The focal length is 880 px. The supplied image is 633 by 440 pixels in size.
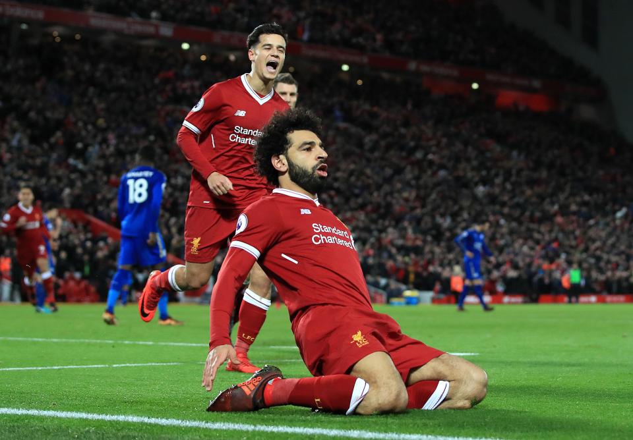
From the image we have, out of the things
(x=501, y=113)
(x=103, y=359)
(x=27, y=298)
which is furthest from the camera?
(x=501, y=113)

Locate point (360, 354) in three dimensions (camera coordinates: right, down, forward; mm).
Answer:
(195, 597, 3924)

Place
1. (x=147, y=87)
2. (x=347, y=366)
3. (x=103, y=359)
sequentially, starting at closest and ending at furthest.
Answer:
(x=347, y=366)
(x=103, y=359)
(x=147, y=87)

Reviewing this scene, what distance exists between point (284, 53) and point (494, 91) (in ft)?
145

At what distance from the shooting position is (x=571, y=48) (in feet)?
165

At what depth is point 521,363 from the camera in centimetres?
727

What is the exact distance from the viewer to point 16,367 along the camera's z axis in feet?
20.8

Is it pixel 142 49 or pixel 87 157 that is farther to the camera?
pixel 142 49

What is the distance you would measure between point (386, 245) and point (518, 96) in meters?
24.6

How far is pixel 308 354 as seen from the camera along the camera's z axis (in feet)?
13.5

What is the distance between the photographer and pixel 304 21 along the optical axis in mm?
40219

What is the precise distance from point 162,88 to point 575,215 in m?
18.2

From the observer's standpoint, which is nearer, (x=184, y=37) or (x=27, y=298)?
(x=27, y=298)

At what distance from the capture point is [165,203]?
25859 millimetres

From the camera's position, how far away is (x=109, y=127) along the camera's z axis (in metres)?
29.6

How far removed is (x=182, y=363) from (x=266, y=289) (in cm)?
107

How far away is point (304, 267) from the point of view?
4230 millimetres

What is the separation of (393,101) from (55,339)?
3459 centimetres

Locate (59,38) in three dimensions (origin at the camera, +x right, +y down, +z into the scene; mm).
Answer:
(-10538, -7454, 36188)

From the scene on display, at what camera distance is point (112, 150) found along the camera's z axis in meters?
27.7

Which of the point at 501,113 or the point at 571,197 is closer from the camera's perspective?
the point at 571,197

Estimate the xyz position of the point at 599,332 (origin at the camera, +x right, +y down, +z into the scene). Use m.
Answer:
(3.93, 1.56, 12.27)

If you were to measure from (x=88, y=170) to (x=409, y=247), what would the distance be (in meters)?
11.0
